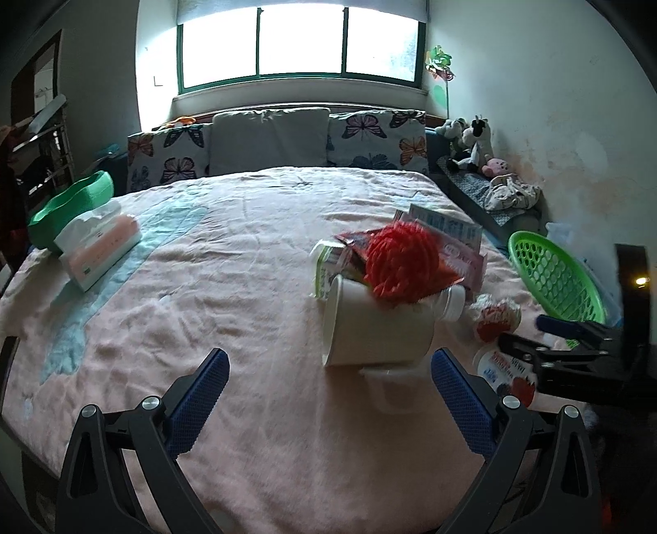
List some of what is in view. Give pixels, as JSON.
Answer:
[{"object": "clear plastic lid", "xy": [390, 390]}, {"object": "green tub", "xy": [70, 206]}, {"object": "tissue pack", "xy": [99, 247]}]

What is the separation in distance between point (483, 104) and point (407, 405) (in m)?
1.66

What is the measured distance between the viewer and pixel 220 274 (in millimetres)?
300

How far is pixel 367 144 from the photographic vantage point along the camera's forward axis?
43.12 inches

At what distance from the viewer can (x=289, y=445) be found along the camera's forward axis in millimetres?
160

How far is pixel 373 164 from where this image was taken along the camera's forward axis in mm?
1135

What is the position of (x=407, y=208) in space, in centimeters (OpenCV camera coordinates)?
(15.1, -13.4, 45.2)

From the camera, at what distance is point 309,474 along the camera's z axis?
0.14m

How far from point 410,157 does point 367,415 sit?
4.210 ft

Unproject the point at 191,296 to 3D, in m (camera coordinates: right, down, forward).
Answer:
(-0.161, 0.020, 0.270)

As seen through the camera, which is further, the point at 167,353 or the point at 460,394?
the point at 167,353

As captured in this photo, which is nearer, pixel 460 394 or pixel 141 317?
pixel 460 394

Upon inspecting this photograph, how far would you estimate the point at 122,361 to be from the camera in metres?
0.19

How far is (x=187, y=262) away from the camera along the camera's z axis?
31.8 centimetres

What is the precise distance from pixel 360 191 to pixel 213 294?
14.17 inches

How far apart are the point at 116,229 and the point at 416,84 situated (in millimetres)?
2351

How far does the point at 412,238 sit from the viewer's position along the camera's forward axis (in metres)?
0.16

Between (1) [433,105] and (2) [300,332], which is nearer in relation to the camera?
(2) [300,332]
